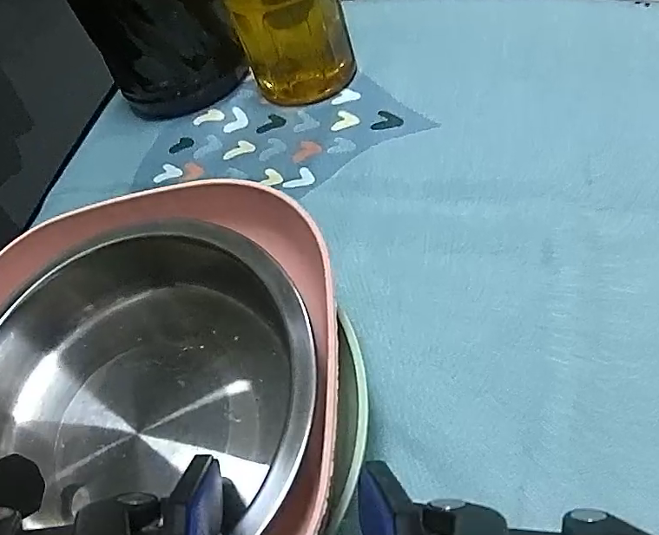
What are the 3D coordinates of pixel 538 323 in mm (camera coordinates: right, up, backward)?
(75, -19, -222)

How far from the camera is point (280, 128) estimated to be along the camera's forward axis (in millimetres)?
320

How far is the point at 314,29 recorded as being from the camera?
29.9 centimetres

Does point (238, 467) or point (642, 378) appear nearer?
point (238, 467)

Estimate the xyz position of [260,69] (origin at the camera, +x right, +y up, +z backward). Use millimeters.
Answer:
(-34, 101, -318)

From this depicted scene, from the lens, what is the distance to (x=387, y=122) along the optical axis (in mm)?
305

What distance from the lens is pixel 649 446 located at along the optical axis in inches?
7.28

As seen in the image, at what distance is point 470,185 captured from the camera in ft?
0.88

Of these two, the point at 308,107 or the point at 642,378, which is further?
the point at 308,107

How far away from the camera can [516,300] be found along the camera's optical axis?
0.753 feet

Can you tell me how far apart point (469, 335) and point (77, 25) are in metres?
0.46

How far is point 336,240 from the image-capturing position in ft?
0.88

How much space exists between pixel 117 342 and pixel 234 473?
6.1 centimetres

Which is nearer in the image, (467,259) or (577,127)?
(467,259)

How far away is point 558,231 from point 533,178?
0.03 metres

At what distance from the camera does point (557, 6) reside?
333mm

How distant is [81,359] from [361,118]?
7.26 inches
